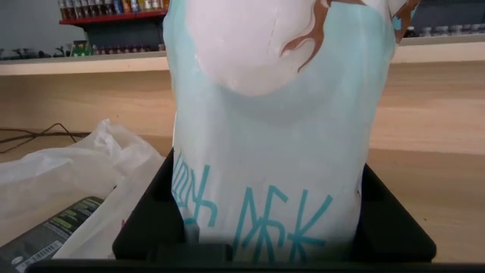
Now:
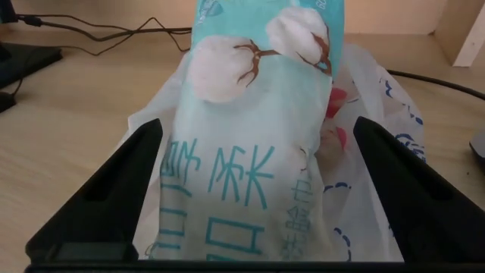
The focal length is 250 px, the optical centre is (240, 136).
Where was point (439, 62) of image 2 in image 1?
hidden
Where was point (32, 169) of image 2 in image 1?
out of view
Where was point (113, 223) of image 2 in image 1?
on the gripper
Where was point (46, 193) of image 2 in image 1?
out of view
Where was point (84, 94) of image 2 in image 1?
out of view
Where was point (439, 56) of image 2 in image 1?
hidden
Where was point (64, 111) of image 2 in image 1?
out of view
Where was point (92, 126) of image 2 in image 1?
out of view
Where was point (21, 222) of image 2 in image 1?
out of view
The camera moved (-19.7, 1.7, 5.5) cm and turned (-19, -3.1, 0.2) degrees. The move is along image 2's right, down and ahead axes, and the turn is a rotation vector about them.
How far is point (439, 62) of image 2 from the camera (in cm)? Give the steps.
Same point in image 1: hidden, so can't triangulate
Estimated depth ≈ 36.0 cm
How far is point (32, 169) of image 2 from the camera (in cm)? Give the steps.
Same point in image 1: out of view, so can't triangulate
Estimated depth ≈ 31.6 cm
